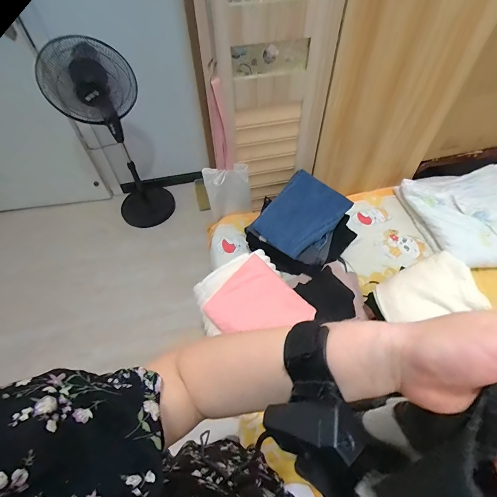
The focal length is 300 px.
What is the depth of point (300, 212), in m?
1.006
